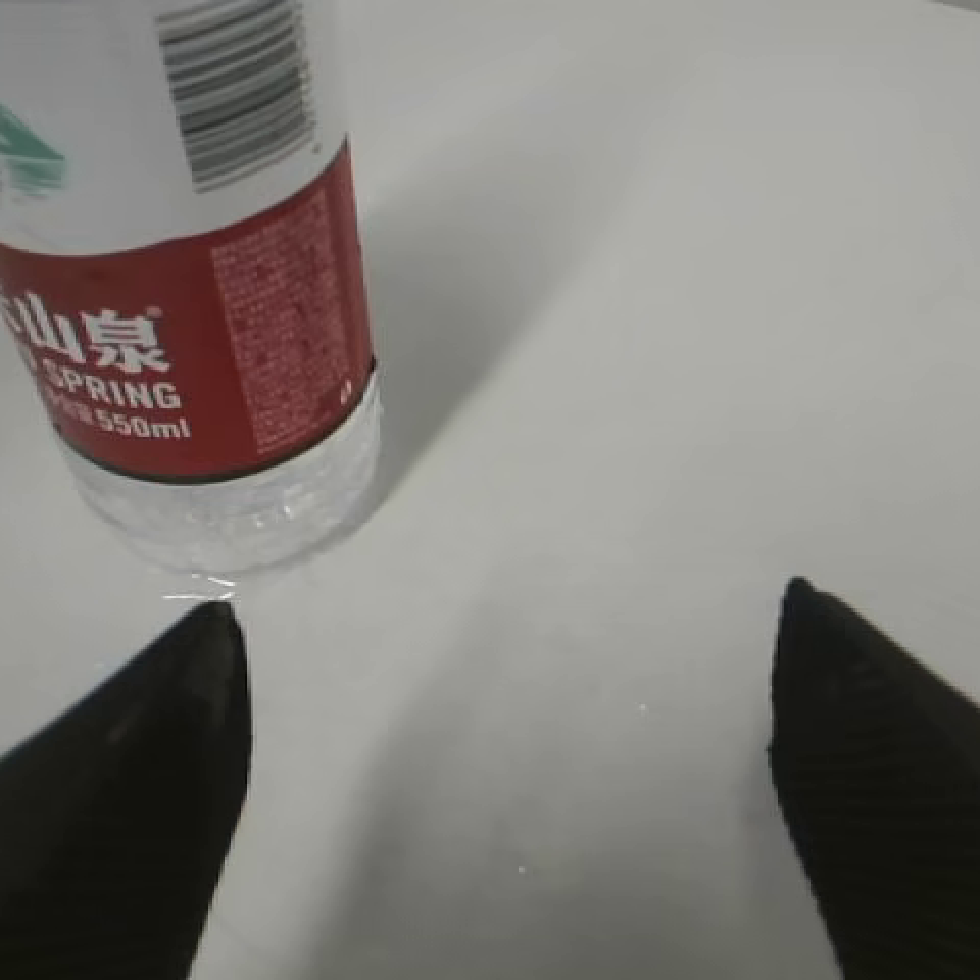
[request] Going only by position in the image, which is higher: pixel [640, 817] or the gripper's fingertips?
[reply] the gripper's fingertips
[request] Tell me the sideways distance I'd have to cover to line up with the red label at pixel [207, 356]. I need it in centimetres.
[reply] left: 4.8
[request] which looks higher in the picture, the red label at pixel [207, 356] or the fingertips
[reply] the red label at pixel [207, 356]
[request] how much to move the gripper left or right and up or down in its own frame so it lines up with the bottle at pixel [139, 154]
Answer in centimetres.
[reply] left: 4.9, up: 5.4
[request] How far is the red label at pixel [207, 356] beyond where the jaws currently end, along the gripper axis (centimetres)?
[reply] 5.4
